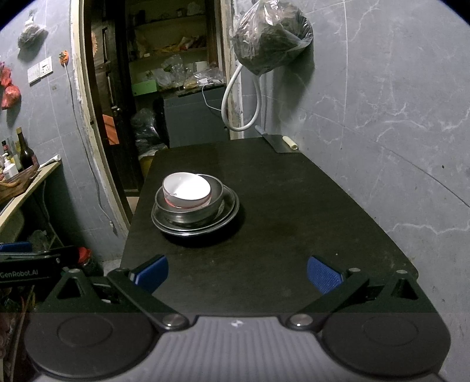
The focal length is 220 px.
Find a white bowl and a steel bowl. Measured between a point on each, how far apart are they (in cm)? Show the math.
White bowl: at (185, 190), depth ≈ 37.3 cm
Steel bowl: at (183, 217), depth ≈ 35.3 cm
Difference in the image plane ≈ 4.5 cm
Depth difference = 37.3 - 35.3 = 2.0 cm
Total distance = √(difference in the image plane² + depth difference²) = √(4.5² + 2.0²) = 4.9 cm
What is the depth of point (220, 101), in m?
1.28
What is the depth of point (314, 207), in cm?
42.9
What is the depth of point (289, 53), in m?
0.48
